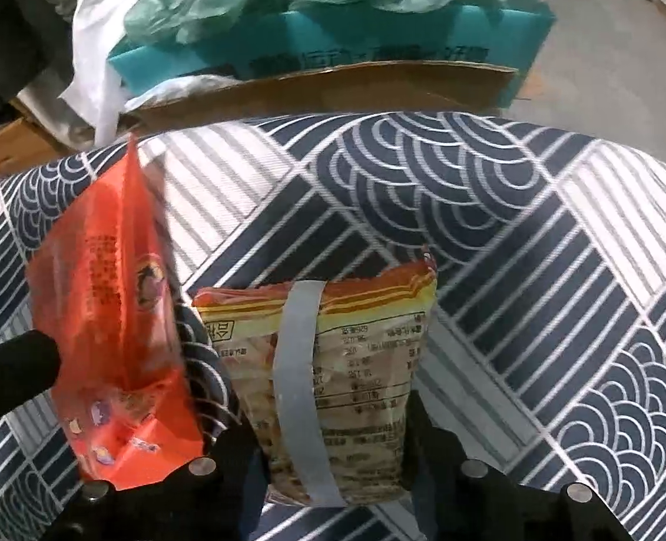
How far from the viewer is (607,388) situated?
11.5 centimetres

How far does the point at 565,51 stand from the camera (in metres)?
0.611

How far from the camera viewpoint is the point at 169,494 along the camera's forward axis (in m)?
0.063

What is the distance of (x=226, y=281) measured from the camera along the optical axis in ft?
0.473

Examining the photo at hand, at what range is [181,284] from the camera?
0.147 meters

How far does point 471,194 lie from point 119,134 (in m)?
0.298

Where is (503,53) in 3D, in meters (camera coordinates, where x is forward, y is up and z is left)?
(0.225, 0.173, -0.130)

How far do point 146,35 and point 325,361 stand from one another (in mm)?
256

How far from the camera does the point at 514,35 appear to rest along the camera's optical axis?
0.205 metres

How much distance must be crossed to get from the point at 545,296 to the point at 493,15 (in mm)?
201

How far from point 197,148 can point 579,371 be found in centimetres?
18.9

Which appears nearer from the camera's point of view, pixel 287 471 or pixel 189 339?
pixel 287 471

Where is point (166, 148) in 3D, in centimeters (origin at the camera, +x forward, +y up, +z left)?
(15.2, 5.9, 7.8)

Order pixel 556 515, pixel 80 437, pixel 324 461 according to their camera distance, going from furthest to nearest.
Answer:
pixel 80 437 → pixel 324 461 → pixel 556 515

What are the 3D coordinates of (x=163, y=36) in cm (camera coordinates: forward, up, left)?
(19.1, 16.4, 11.4)

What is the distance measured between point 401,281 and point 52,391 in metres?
0.148

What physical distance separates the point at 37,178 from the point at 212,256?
145mm

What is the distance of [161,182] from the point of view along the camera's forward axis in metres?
0.152

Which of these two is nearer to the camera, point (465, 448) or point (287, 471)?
point (287, 471)

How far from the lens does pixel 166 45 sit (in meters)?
0.202

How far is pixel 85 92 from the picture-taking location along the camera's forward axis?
0.809ft

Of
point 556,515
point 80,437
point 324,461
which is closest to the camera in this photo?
point 556,515

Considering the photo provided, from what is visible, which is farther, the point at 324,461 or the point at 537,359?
the point at 537,359
